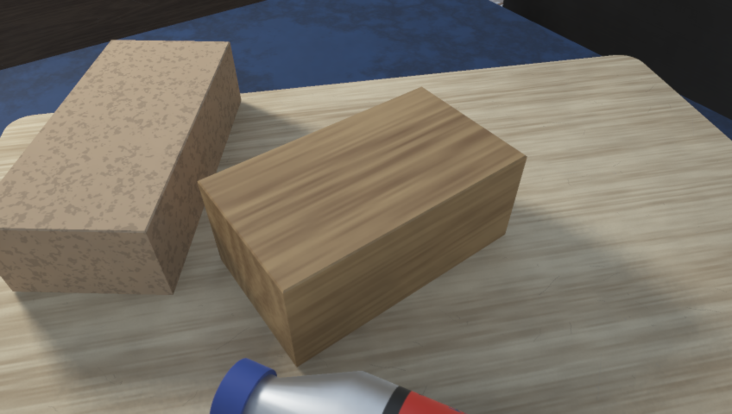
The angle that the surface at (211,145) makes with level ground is 90 degrees.
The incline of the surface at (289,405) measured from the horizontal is 26 degrees.
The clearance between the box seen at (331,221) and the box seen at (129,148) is 0.8 inches.
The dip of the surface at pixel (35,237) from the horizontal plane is 90 degrees.
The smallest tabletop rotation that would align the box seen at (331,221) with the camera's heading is 53 degrees.
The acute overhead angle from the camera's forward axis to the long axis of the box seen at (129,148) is 1 degree.
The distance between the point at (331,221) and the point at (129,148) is 5.4 inches.
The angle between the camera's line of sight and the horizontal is 45 degrees.
